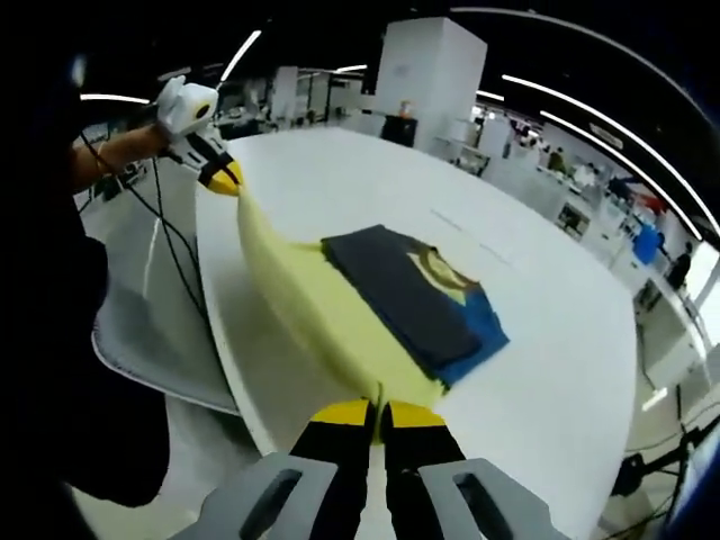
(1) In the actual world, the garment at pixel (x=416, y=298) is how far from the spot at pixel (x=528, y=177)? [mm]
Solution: roughly 1025 millimeters
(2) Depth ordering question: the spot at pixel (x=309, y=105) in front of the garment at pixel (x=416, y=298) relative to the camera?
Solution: No
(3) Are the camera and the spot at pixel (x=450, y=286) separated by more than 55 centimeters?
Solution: No
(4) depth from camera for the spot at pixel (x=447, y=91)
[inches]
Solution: Roughly 82 inches from the viewpoint.
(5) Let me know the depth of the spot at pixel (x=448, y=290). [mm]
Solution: Maybe 377 millimeters.
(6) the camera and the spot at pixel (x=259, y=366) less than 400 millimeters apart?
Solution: Yes
